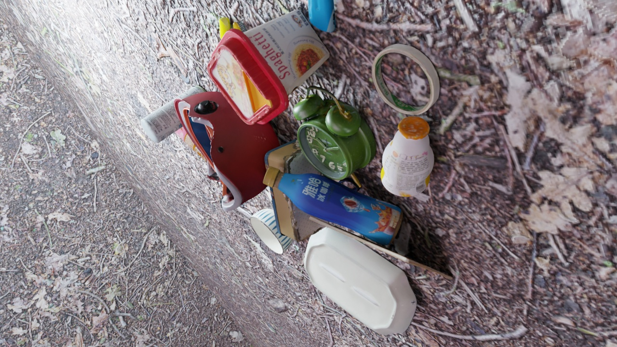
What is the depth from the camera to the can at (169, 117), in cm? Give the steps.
Edge pixels: (144, 132), (206, 91)
Actual size parallel to the image plane ≈ 15.7 cm
Size in the image = sqrt((206 - 144)^2 + (132 - 91)^2) = 74 px
Focal length ≈ 440 px
Distance = focal length * actual size / size in the image = 440 * 15.7 / 74 = 93.4 cm
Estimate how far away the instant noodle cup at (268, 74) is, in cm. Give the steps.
Edge pixels: (222, 94), (313, 28)
Actual size parallel to the image plane ≈ 14.8 cm
Size in the image = sqrt((313 - 222)^2 + (94 - 28)^2) = 112 px
Distance = focal length * actual size / size in the image = 440 * 14.8 / 112 = 58.1 cm
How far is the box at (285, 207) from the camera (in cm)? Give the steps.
Edge pixels: (279, 146), (309, 237)
Actual size parallel to the image plane ≈ 16.8 cm
Size in the image = sqrt((309 - 279)^2 + (237 - 146)^2) = 96 px
Distance = focal length * actual size / size in the image = 440 * 16.8 / 96 = 77.0 cm
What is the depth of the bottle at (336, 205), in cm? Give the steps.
Edge pixels: (274, 180), (397, 230)
Actual size parallel to the image plane ≈ 20.6 cm
Size in the image = sqrt((397 - 274)^2 + (230 - 180)^2) = 133 px
Distance = focal length * actual size / size in the image = 440 * 20.6 / 133 = 68.2 cm
